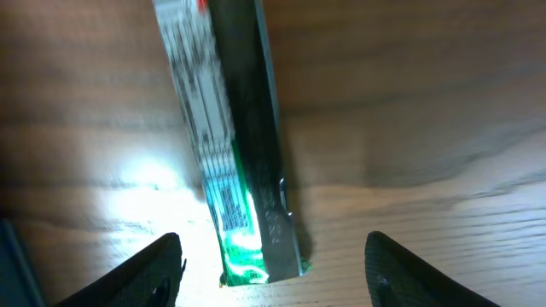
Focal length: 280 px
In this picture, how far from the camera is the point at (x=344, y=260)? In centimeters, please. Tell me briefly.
Depth: 12 cm.
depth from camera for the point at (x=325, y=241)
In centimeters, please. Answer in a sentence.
Its depth is about 12 cm.
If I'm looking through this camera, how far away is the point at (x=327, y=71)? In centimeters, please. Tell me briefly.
10 cm, roughly.
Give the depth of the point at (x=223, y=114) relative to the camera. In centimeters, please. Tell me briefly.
About 8 cm from the camera.
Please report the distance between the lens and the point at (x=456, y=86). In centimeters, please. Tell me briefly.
Around 10 cm.
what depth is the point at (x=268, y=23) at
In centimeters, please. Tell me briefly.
About 9 cm from the camera.
